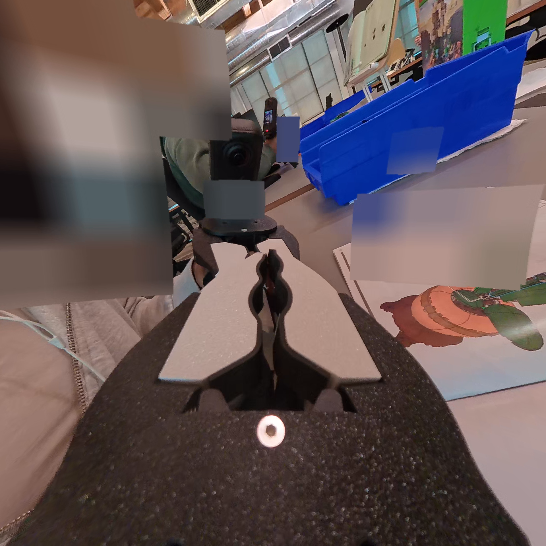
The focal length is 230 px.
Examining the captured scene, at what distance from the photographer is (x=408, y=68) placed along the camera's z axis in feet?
10.16

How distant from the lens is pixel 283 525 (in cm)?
3.8

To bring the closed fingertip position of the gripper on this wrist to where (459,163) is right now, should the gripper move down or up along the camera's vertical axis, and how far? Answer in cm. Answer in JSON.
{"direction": "up", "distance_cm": 14.5}

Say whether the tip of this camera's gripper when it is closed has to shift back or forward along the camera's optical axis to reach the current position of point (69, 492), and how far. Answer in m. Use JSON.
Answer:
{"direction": "back", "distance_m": 0.099}

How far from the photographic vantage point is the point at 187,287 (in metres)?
0.28

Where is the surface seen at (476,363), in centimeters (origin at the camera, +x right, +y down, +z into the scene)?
(10.7, 4.8, 12.1)

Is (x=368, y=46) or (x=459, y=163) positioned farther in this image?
(x=368, y=46)

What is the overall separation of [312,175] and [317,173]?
0.01 metres

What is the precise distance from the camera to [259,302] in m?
0.10

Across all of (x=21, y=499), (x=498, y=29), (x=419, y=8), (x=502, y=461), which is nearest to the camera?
(x=502, y=461)

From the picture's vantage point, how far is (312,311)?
0.09 metres

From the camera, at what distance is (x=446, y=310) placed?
0.15 meters

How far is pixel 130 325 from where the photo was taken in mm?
276

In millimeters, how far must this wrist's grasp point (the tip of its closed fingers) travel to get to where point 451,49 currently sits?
848

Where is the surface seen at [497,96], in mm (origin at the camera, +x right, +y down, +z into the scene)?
(308, -242, 315)

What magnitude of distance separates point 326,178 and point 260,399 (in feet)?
1.06

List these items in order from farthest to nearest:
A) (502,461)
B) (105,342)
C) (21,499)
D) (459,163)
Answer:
(459,163)
(105,342)
(21,499)
(502,461)

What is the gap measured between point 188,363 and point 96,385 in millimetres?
194

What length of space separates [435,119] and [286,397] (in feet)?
1.35

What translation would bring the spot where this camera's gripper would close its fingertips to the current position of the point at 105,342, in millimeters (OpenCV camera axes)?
(-168, 80, 87)

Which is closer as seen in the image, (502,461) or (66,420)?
(502,461)

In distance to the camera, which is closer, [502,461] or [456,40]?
[502,461]

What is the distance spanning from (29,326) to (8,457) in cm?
9.4

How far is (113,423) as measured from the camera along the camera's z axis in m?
0.05

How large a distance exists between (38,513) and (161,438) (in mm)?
22

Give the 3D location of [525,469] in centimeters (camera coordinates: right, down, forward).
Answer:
(10.1, 7.9, 9.2)

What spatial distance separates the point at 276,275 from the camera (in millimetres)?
116
